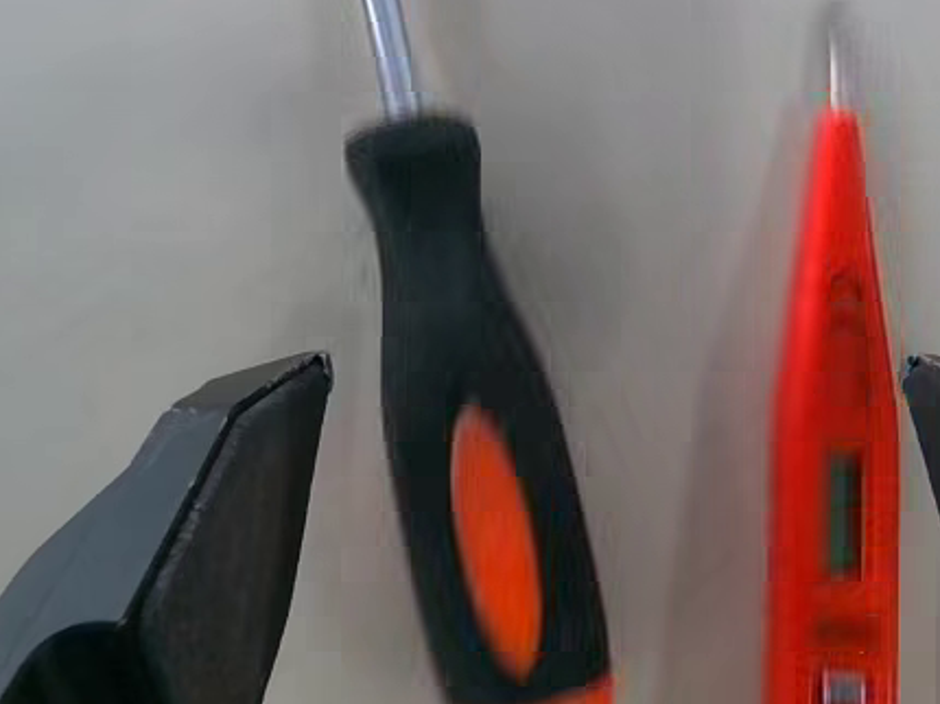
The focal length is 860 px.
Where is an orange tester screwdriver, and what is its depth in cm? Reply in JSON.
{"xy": [829, 659], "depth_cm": 11.1}
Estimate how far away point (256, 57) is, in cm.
11.1
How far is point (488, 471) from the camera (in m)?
0.100
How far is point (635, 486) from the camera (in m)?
0.116
